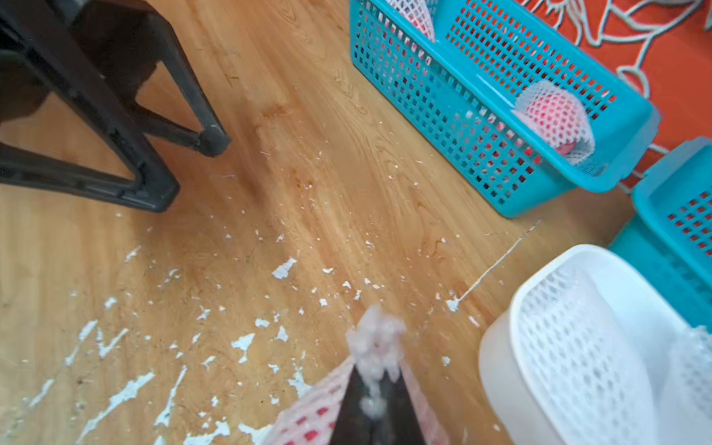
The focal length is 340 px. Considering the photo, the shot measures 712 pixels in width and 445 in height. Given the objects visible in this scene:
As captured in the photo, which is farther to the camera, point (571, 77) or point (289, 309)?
point (571, 77)

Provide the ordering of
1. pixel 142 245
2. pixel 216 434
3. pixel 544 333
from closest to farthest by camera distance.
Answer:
pixel 216 434 → pixel 544 333 → pixel 142 245

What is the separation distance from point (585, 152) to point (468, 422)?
313 millimetres

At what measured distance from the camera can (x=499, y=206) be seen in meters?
0.347

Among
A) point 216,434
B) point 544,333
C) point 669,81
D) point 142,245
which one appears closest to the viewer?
point 216,434

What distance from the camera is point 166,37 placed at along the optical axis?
18.5 cm

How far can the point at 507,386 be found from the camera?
0.713 feet

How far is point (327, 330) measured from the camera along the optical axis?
0.249m

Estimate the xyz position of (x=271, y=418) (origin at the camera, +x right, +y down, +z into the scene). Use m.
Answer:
(-0.048, 0.106, 0.214)

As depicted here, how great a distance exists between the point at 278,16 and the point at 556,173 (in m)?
0.402

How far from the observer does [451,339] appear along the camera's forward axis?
0.884 ft

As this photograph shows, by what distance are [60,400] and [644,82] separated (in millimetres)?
662

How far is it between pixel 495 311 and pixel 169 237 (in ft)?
0.867

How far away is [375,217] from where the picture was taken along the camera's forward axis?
31.3 cm

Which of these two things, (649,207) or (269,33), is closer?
(649,207)

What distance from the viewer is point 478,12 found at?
0.482 metres

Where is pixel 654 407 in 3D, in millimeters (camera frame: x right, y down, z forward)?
(200, 114, 225)

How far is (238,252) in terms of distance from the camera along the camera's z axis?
261 mm

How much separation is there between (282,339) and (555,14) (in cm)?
59.7

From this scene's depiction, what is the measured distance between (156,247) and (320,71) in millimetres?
271

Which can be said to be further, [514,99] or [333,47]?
[514,99]

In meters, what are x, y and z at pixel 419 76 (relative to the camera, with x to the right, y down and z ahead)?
(0.068, -0.145, 0.340)

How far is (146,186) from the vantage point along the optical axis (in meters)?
0.139
